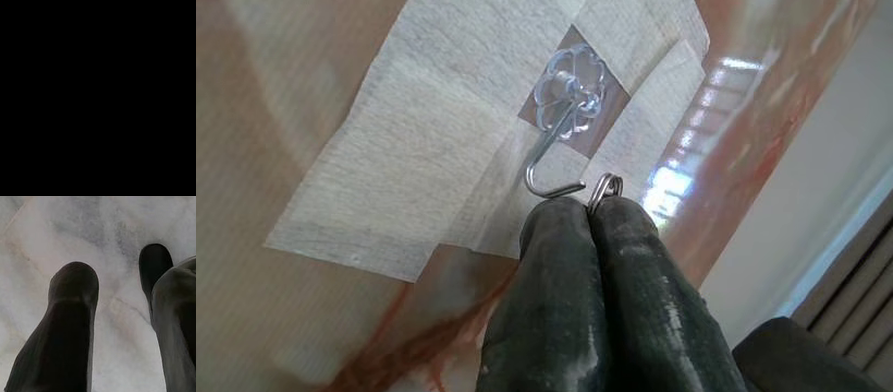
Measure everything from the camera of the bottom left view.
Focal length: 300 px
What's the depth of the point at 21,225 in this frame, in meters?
Estimated at 0.625 m.
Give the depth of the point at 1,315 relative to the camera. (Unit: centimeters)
The depth is 66.9 cm.
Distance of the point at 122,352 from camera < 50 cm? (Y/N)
N
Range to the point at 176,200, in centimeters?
Its depth is about 59.1 cm.
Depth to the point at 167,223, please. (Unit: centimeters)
Depth: 60.1 cm.
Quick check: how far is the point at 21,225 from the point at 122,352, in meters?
~0.350 m
